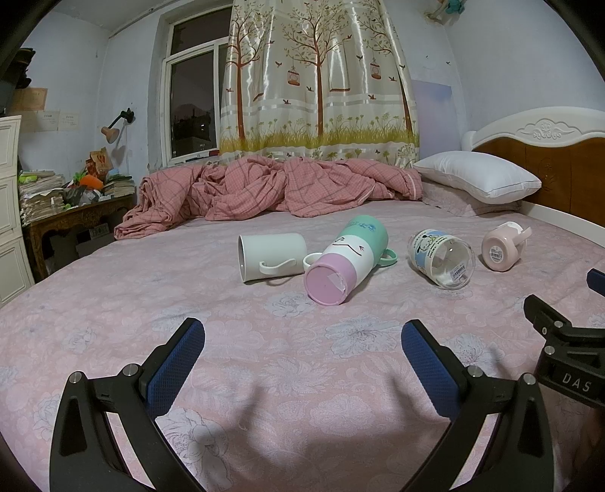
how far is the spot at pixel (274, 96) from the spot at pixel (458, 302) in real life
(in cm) 132.5
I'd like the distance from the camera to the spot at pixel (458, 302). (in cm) 25.8
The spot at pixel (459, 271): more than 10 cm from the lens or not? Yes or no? Yes.
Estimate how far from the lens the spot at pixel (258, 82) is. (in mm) 1088
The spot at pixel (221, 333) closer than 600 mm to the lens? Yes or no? Yes.
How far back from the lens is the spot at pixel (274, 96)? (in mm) 1096
